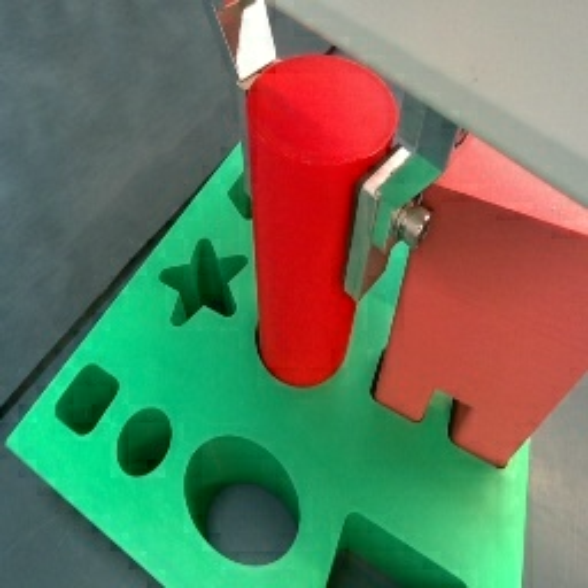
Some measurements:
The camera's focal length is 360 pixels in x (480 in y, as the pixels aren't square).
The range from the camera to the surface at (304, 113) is 12.6 centimetres.
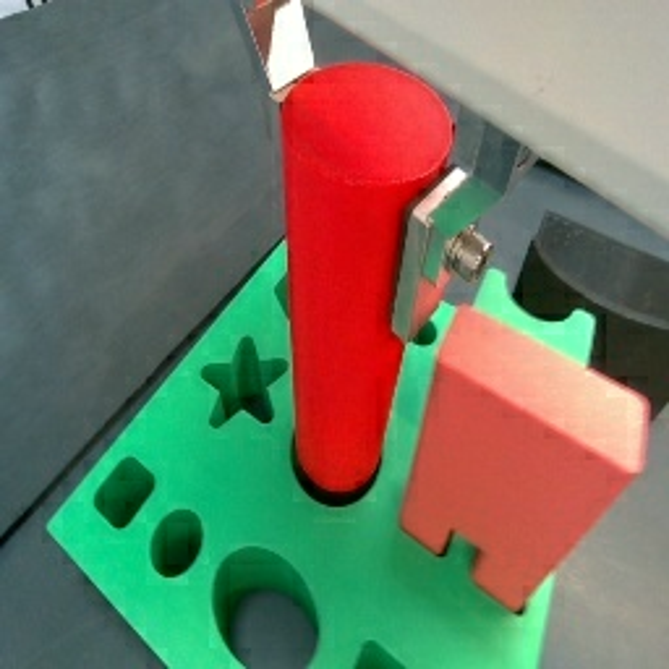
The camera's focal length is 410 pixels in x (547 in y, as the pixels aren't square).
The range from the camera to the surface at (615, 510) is 26.9 centimetres.
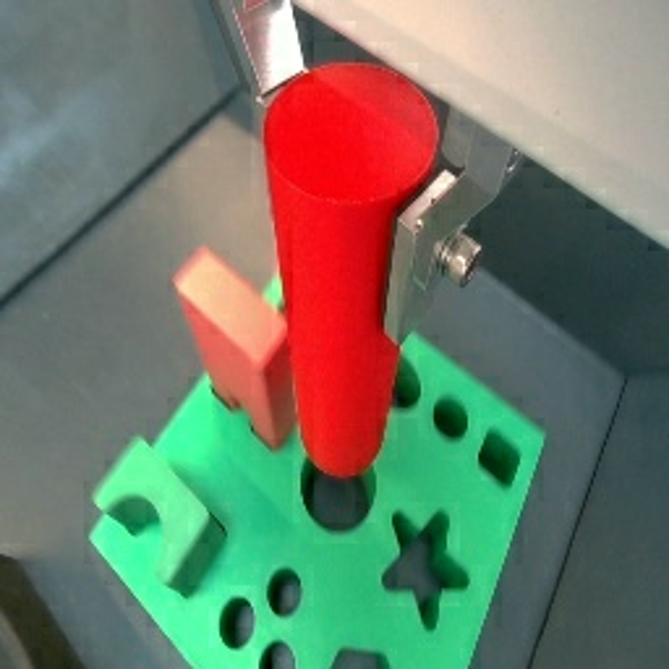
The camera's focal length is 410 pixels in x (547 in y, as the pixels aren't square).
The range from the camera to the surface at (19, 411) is 35.4 centimetres.
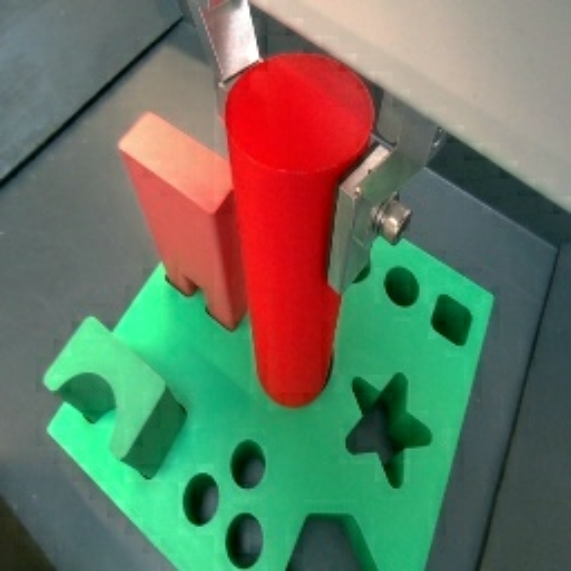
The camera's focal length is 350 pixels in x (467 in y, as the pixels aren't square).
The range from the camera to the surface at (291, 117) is 11.7 centimetres.
